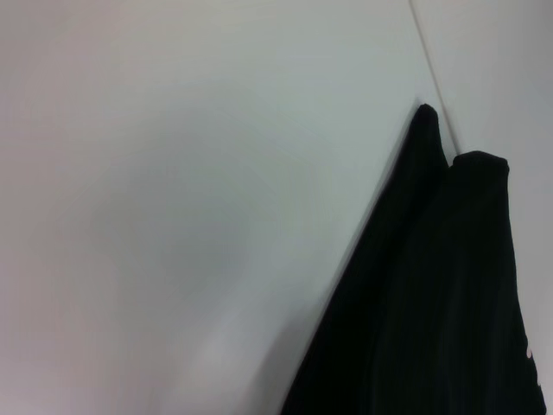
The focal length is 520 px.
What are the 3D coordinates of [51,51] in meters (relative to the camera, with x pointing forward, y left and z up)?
(0.127, 0.053, 0.038)

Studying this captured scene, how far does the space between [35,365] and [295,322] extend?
0.10 m

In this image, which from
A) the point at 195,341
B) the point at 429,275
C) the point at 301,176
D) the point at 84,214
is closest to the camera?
the point at 84,214

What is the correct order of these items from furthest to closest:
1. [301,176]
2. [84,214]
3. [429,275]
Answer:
[429,275], [301,176], [84,214]

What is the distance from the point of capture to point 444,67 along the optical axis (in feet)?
1.09

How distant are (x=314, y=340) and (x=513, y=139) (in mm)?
330

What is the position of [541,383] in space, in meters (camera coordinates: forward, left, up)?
(0.519, -0.264, -0.169)

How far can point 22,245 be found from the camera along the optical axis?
120 millimetres

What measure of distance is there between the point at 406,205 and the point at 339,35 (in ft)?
0.30

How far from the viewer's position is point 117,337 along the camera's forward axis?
0.455 feet

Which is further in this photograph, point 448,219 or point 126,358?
point 448,219

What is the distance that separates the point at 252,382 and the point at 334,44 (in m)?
0.14

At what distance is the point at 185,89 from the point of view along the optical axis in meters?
0.16

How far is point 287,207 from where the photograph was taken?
0.655 ft

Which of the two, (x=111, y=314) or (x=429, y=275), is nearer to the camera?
(x=111, y=314)

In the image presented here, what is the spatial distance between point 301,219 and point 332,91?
0.06 m

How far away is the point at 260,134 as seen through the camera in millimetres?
188

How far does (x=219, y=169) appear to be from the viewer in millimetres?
171

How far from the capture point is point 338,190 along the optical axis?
0.23m

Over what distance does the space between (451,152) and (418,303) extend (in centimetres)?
12.2

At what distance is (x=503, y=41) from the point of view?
44.0 cm

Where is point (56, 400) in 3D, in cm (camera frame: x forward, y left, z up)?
(12.5, 5.0, -4.5)
